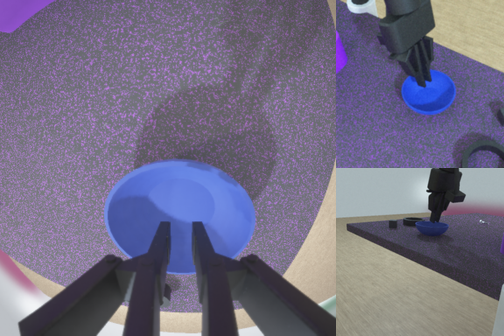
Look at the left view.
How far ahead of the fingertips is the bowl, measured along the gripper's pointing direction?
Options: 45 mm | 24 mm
45 mm
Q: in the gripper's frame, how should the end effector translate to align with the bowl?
0 mm right, 3 mm up
